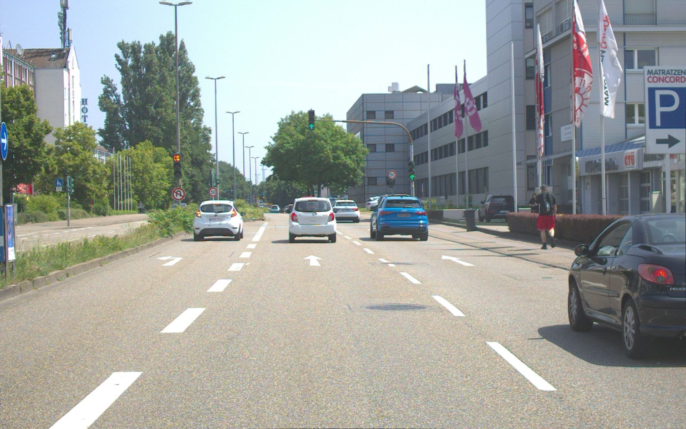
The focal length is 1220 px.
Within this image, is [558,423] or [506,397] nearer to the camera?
[558,423]

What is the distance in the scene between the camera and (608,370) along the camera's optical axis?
11.1 metres

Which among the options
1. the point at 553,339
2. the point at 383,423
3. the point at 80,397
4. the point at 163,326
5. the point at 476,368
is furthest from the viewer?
the point at 163,326

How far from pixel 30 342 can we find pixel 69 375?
2347mm

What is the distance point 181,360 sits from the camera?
1132cm

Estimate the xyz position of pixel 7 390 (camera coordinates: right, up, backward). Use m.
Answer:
(-2.63, -1.41, -9.64)

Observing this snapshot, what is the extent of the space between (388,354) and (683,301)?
2.97m

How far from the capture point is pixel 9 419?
850 centimetres

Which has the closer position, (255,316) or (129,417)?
(129,417)

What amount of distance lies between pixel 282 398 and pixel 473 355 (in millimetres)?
3198

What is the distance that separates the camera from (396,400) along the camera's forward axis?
30.6 ft

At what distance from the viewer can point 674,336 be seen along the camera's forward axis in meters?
10.6

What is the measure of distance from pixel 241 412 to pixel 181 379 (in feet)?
5.14

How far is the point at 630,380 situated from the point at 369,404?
2676 millimetres

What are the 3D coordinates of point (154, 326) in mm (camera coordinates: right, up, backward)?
(-2179, -1357, -14345)

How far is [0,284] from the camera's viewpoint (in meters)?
16.3

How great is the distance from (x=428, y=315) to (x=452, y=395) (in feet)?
21.0

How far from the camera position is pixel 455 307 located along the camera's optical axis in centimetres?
1691

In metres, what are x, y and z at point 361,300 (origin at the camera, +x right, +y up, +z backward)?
(0.31, -1.34, -18.32)

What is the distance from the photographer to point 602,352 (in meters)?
12.3

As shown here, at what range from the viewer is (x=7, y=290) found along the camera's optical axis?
17401 millimetres

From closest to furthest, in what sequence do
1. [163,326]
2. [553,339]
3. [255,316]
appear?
[553,339] → [163,326] → [255,316]

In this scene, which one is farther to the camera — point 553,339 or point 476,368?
point 553,339
